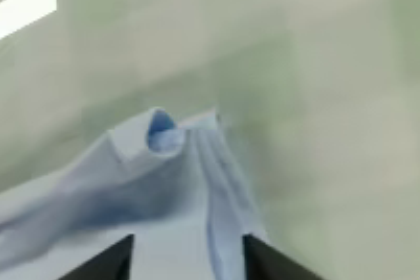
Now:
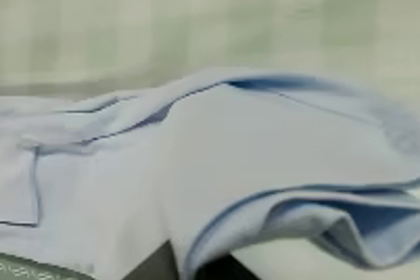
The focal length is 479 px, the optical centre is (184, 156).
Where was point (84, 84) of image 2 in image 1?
out of view
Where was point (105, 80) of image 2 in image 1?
out of view
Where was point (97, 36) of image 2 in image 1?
out of view
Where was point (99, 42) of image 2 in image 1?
out of view
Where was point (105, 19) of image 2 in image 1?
out of view
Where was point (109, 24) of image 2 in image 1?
out of view
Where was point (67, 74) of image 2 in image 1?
out of view
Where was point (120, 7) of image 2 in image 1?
out of view
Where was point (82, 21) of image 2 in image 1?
out of view
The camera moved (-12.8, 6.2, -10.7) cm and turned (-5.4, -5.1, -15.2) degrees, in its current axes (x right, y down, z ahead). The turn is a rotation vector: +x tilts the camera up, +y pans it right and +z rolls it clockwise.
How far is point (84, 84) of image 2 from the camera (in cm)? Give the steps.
In image 1: out of view, so can't triangulate
Estimated depth ≈ 47.7 cm
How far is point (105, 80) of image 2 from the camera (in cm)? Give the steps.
In image 1: out of view, so can't triangulate
Estimated depth ≈ 46.3 cm
